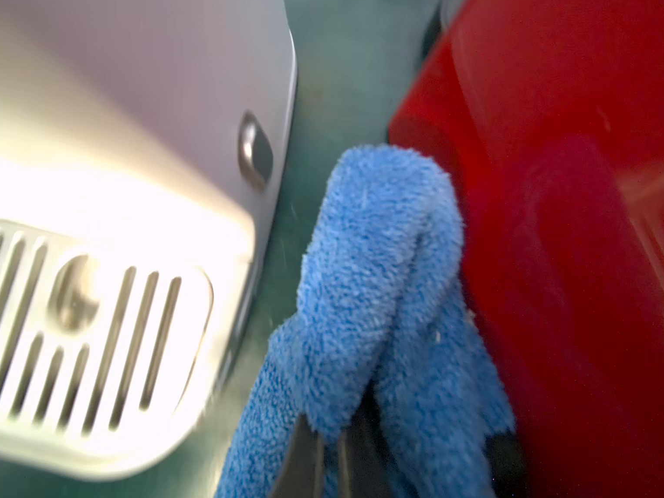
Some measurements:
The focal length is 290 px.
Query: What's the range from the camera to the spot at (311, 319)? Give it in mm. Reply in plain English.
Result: The spot at (311, 319) has a depth from the camera of 90 mm.
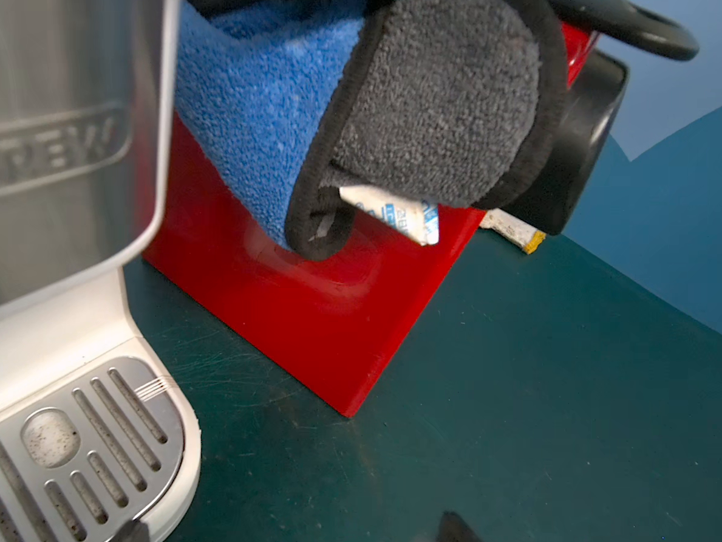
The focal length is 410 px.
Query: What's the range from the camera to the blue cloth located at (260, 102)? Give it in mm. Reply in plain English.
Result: The blue cloth located at (260, 102) has a depth from the camera of 119 mm.
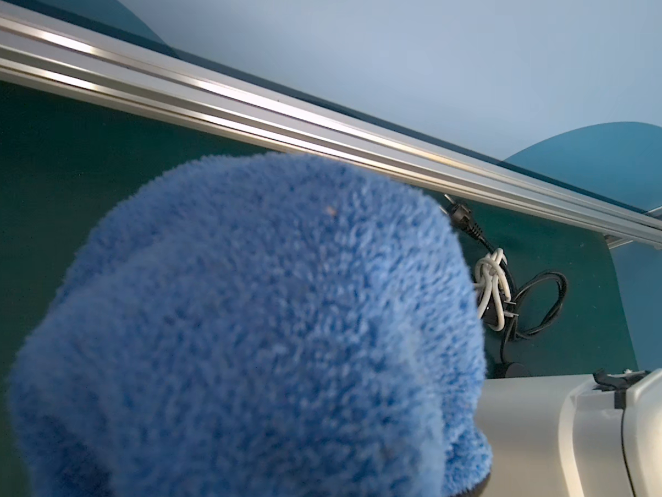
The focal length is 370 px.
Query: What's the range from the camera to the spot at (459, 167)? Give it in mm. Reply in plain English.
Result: The spot at (459, 167) has a depth from the camera of 407 mm.
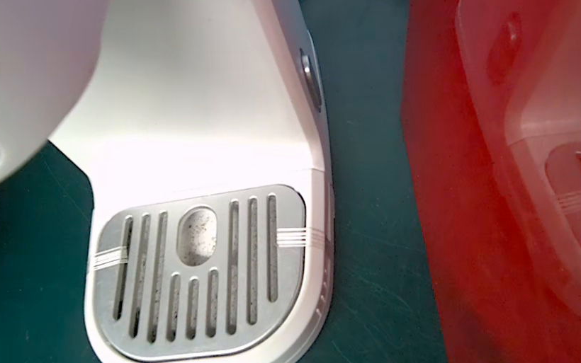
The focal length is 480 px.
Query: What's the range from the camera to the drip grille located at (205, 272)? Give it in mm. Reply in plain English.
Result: The drip grille located at (205, 272) has a depth from the camera of 215 mm.
